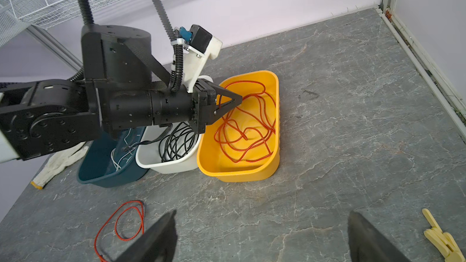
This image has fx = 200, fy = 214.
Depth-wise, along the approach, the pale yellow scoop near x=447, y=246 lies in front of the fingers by 8.5 centimeters.
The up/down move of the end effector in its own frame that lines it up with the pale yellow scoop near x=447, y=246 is 16.6 centimeters down.
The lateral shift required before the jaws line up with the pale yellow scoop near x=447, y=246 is 23.4 centimeters to the right.
